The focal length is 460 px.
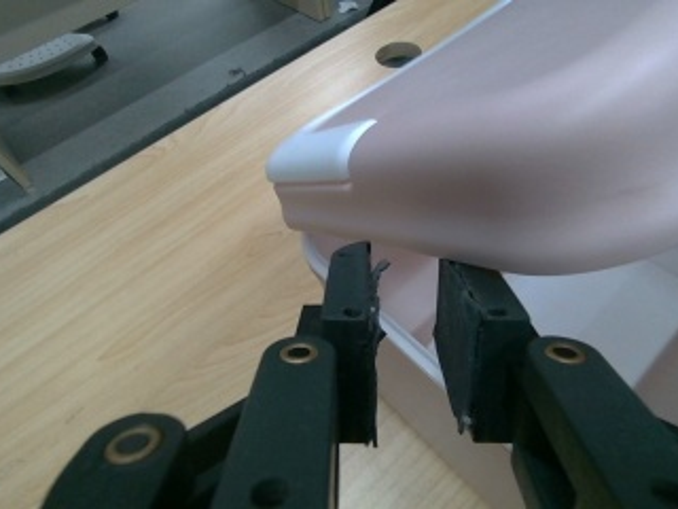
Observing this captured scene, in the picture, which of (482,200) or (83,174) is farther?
(83,174)

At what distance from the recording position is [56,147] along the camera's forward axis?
1468 millimetres

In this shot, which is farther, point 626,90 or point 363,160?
point 363,160

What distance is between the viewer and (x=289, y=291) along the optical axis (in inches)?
13.11

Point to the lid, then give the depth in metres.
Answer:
[568,138], 0.067 metres

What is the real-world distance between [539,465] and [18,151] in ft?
5.871

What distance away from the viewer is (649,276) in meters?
0.287

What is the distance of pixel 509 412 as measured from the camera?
0.255 ft

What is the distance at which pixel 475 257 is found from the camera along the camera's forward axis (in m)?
0.089

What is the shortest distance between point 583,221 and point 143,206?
396 mm

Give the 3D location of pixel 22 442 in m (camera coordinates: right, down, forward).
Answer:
(-0.200, 0.119, 0.298)

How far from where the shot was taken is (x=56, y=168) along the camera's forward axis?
4.608ft

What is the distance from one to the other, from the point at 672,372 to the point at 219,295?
29.2 cm

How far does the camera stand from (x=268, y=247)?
0.360m

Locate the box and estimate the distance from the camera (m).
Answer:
(653, 308), 0.275 m

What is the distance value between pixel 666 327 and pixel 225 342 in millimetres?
279

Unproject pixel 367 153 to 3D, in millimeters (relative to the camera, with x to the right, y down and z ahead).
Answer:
(6, -22, 100)

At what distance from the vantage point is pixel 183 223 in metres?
0.388

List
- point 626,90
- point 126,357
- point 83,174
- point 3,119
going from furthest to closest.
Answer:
point 3,119 > point 83,174 > point 126,357 > point 626,90
